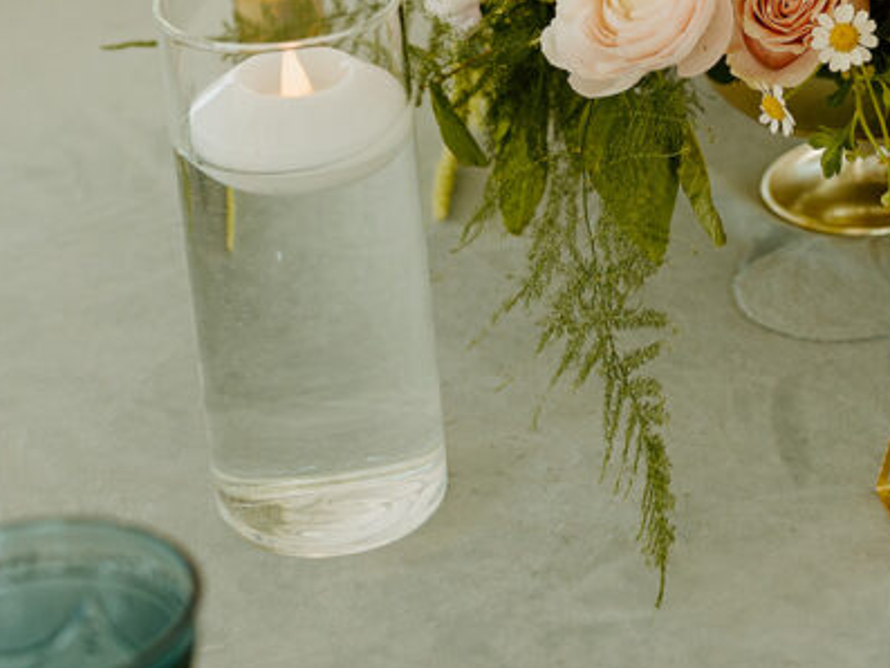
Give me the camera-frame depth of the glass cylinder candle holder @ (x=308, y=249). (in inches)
around 50.1 in
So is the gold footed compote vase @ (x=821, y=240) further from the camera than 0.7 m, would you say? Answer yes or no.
yes
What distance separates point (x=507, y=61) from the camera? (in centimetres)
around 136.5 cm
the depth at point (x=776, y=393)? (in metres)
around 1.370 m
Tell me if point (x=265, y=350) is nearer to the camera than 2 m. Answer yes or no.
yes
